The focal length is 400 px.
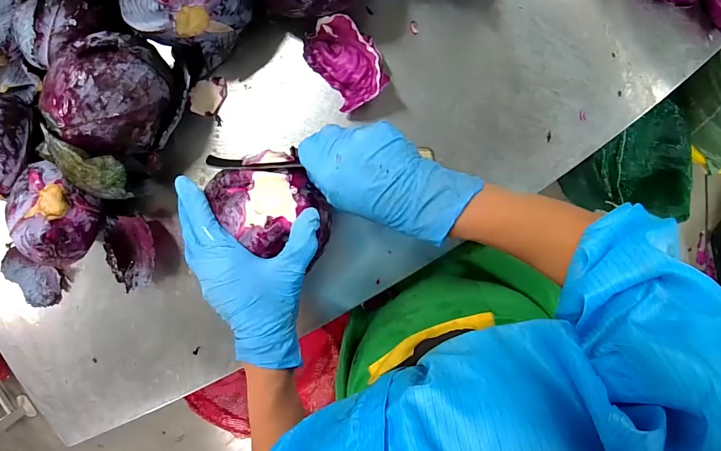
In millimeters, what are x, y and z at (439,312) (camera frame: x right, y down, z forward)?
(86, 92, 421)

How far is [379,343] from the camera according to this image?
0.43 m

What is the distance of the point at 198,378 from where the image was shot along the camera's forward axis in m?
0.49

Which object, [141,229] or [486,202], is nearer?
[486,202]

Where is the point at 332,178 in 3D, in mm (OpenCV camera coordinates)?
(-22, -37, 316)

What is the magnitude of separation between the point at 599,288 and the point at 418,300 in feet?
0.84

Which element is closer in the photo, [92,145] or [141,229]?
[92,145]

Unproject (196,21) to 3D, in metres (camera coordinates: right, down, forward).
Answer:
(-0.146, -0.197, 0.323)

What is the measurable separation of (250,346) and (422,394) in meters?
0.16

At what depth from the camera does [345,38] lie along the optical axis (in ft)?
1.30

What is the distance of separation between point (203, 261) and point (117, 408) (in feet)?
1.30

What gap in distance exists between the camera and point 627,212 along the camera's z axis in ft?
0.83

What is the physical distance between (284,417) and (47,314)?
0.44 m

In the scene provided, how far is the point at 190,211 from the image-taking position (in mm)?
321

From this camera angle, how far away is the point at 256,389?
32.7cm

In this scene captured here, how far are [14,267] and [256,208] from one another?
44.9 cm

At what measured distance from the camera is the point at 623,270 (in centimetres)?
22.6

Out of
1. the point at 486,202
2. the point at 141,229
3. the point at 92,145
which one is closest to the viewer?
the point at 486,202

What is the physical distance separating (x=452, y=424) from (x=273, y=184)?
0.759ft

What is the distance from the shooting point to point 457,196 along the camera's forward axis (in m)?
0.30

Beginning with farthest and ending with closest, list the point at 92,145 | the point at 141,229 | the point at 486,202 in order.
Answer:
the point at 141,229 > the point at 92,145 > the point at 486,202

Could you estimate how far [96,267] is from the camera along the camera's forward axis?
1.512 ft
